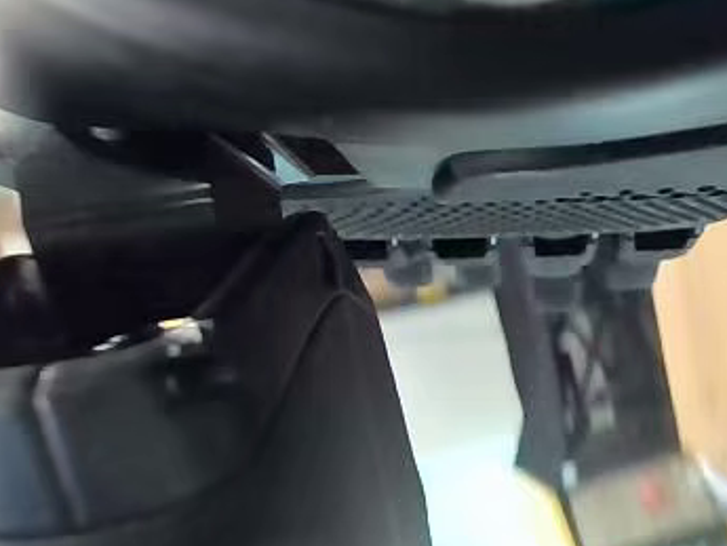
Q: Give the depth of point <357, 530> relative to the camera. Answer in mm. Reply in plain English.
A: The estimated depth of point <357, 530> from the camera is 69 millimeters.
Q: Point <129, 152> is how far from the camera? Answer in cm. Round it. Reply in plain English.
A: In this image, the depth of point <129, 152> is roughly 7 centimeters.
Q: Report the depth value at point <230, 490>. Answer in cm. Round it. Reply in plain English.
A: The z-distance from the camera to point <230, 490> is 5 centimeters.
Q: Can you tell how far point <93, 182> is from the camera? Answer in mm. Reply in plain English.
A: Along the camera's viewing axis, point <93, 182> is 67 millimeters out.
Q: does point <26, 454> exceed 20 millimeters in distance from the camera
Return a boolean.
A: True
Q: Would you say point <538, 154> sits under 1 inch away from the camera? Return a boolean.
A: False
